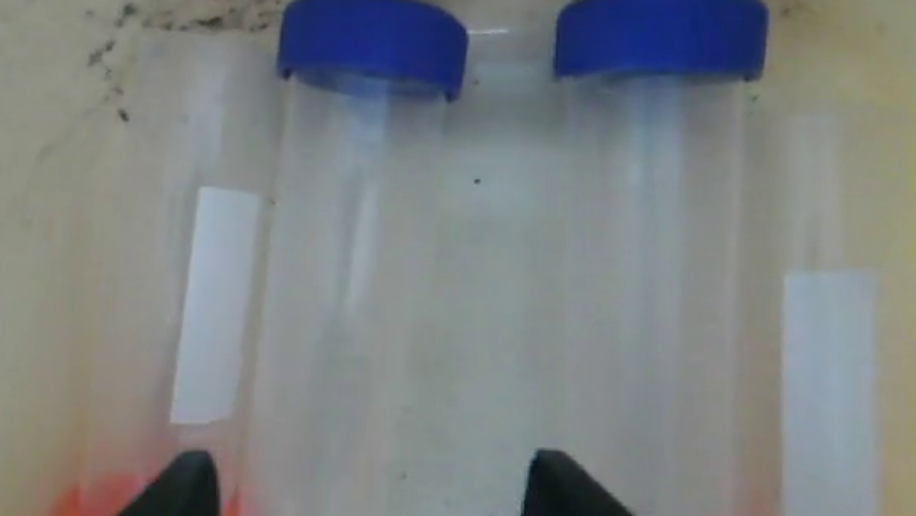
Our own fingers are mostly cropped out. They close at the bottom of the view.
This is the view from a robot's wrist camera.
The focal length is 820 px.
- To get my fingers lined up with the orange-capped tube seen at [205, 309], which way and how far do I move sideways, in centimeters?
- Left by 3.2 cm
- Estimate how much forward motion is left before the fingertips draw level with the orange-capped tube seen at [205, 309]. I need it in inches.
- 1.8 in
